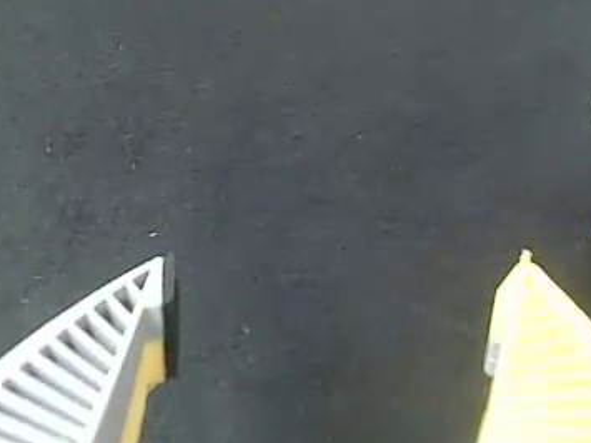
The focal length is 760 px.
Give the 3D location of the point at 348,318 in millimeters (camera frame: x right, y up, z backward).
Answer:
(15, -27, -223)

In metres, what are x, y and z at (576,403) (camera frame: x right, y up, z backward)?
(0.033, -0.021, -0.097)

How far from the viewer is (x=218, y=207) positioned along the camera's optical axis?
242mm

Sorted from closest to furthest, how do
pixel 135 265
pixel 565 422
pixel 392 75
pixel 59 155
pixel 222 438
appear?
pixel 565 422
pixel 222 438
pixel 135 265
pixel 59 155
pixel 392 75

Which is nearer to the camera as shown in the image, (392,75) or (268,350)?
(268,350)

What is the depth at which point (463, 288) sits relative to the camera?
23.2 cm

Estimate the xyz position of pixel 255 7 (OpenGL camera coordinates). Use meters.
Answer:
(-0.016, 0.086, -0.299)

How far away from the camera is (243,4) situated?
0.984 feet

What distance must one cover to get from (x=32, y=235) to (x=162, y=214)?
0.04m

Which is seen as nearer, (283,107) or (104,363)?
(104,363)

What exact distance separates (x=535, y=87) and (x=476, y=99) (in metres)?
0.02

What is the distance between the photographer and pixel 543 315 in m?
0.11

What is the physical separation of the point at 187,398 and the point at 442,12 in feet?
0.60

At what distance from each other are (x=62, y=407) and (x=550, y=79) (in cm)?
23.9

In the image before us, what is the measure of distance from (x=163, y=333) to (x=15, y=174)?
0.497 ft

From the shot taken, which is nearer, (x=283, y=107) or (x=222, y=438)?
(x=222, y=438)

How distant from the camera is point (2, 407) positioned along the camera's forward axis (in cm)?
9.2

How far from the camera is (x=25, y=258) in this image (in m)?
0.23

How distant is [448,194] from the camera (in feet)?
0.83

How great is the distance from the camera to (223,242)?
0.23 meters

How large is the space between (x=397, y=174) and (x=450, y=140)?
2.5 cm

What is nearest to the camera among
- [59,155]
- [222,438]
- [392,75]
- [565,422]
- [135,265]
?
[565,422]

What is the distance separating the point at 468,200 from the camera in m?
0.25
